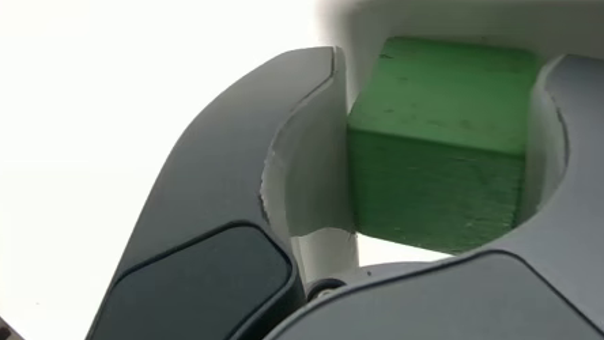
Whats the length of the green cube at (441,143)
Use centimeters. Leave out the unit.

5.3

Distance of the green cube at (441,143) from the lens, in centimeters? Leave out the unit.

10.8

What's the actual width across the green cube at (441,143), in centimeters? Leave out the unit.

3.6

